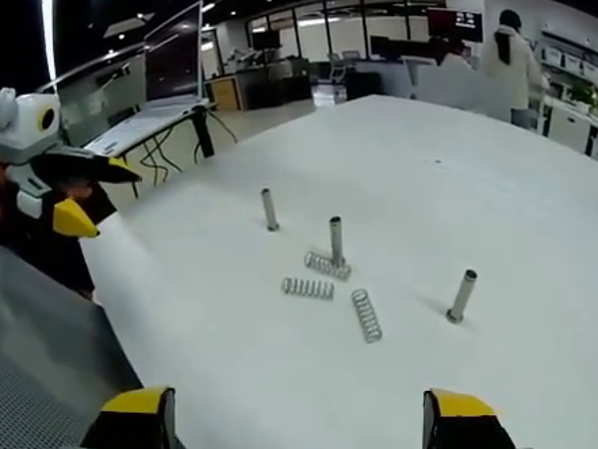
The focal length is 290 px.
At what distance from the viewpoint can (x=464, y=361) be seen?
0.634ft

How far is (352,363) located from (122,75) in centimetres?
672.4

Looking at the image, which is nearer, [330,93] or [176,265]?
[176,265]

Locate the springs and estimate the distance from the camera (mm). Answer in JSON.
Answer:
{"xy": [307, 288], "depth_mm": 289}

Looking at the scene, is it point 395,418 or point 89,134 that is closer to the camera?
point 395,418

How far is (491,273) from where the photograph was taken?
268 millimetres

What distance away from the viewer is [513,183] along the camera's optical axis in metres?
0.43

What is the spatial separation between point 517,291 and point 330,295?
0.694ft

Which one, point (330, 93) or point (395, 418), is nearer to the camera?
point (395, 418)

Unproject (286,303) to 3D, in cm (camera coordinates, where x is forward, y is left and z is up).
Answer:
(27.7, 1.3, -7.8)

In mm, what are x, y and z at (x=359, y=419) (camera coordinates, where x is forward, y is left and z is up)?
(171, -46, -141)

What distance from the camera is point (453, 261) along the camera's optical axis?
0.957ft

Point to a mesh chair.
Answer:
(26, 387)

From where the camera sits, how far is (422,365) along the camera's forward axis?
199mm

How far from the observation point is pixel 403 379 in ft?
0.63

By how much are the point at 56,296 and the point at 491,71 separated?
9.543ft

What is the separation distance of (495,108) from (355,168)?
1041mm

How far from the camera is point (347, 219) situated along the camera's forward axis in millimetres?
381

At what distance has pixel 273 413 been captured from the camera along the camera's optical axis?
0.606 ft
